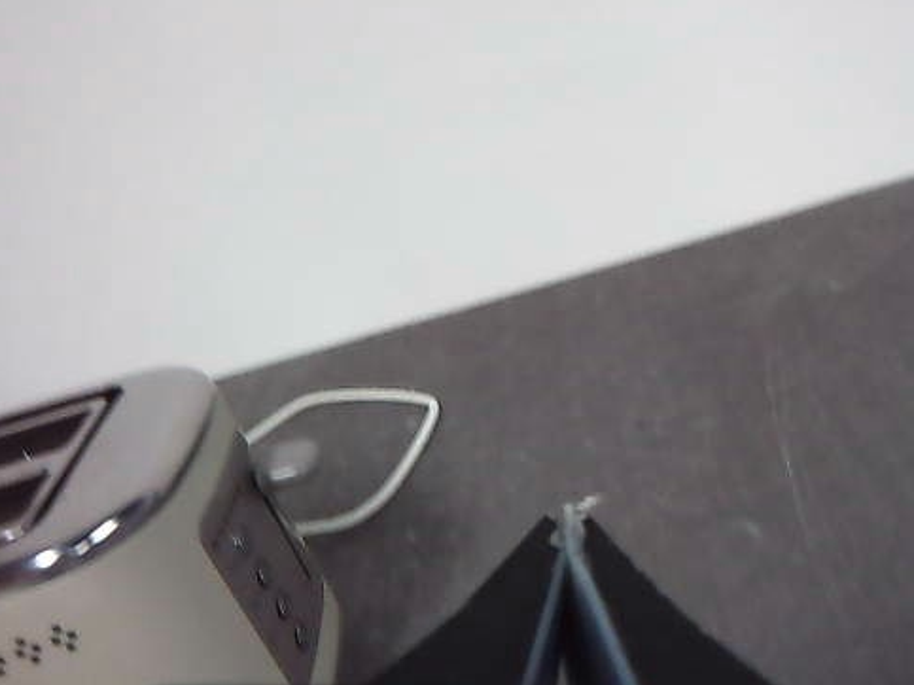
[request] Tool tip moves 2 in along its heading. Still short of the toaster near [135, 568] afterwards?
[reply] yes
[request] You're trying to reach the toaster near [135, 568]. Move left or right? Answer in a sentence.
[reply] The toaster near [135, 568] lies to the gripper's left.
